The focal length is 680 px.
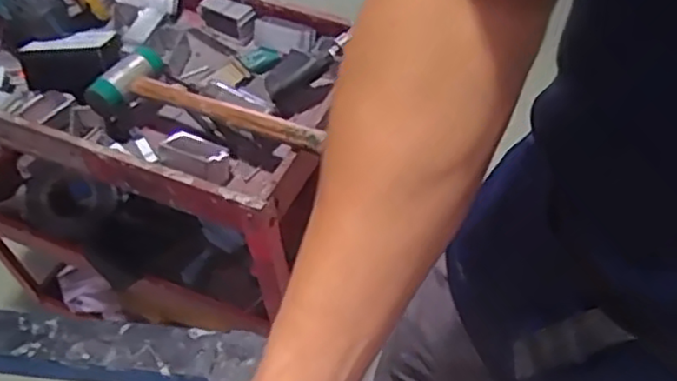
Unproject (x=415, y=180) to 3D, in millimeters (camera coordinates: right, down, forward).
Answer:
(37, -4, 324)

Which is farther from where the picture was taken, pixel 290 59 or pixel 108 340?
pixel 290 59

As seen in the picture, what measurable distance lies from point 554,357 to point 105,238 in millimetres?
945

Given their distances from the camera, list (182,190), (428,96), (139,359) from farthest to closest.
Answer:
(182,190) > (139,359) > (428,96)

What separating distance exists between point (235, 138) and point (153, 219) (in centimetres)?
35.5

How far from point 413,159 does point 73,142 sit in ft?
2.117

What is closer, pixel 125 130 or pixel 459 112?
pixel 459 112

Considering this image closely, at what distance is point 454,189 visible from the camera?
1.086 ft

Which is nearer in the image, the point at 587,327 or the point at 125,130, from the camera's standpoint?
the point at 587,327

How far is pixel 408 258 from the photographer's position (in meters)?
0.333

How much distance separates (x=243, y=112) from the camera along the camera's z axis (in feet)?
2.772

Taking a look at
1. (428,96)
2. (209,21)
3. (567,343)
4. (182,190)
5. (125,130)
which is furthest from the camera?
(209,21)

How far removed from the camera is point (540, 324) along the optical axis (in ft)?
1.258

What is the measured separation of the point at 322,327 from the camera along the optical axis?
33.1 cm

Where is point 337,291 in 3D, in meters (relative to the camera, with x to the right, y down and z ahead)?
(0.000, 0.050, 0.329)

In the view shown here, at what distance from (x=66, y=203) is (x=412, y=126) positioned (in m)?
0.983

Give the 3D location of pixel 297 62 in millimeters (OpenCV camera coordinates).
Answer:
(-53, -167, 941)

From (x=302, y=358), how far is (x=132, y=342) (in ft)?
0.902

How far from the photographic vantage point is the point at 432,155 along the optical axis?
12.75 inches

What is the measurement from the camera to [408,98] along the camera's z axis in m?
0.320

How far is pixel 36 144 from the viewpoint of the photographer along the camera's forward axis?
0.903m

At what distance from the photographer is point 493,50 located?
0.319m

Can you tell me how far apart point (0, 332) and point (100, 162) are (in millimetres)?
310
